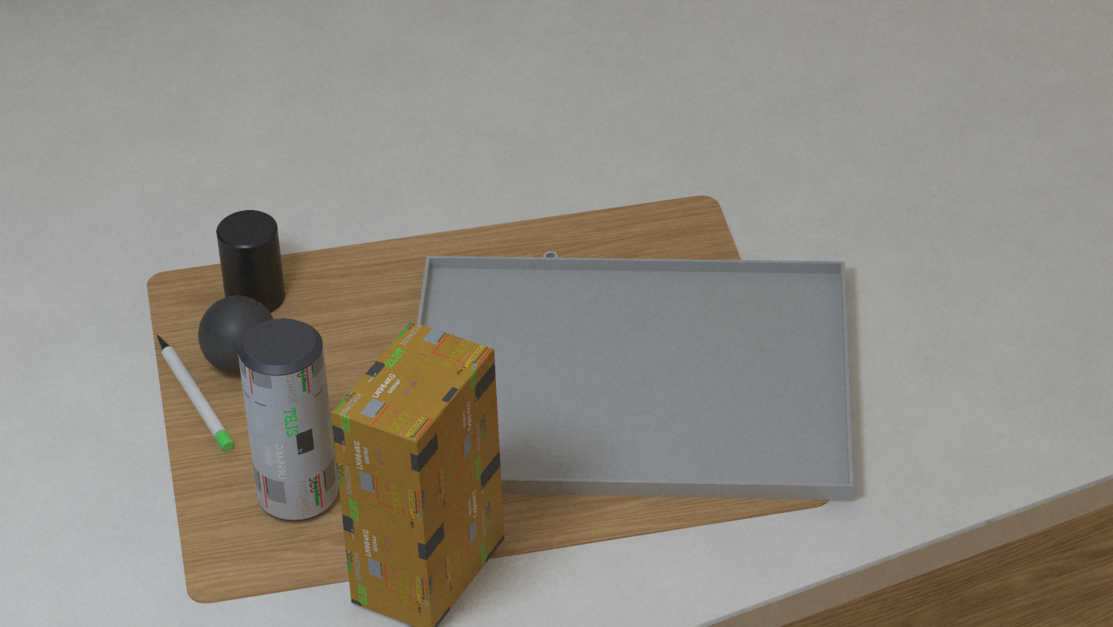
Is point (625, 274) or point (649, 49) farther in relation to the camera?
point (649, 49)

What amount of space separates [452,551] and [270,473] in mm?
140

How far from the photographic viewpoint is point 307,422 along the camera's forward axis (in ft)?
5.791

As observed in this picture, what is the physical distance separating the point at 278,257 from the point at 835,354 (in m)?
0.393

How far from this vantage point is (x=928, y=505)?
1.818 meters

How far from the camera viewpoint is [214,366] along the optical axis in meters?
1.918

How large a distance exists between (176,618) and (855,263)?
563 mm

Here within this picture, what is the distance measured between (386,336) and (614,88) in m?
0.333

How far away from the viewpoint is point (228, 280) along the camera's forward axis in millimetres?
1963

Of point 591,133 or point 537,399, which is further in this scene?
point 591,133

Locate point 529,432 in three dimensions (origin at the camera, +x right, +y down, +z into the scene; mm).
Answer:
(-18, 79, 1875)

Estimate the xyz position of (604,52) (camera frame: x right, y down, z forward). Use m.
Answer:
(0.038, -0.206, 2.216)

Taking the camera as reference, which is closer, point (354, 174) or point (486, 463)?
point (486, 463)

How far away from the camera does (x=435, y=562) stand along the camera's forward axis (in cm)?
171.2

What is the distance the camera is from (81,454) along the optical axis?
6.156 ft

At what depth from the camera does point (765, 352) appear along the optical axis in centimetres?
193.0

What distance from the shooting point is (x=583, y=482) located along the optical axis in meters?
1.824

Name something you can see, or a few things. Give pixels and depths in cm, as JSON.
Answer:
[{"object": "ball", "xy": [229, 329], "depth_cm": 189.6}, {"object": "box", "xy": [420, 474], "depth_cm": 165.4}]
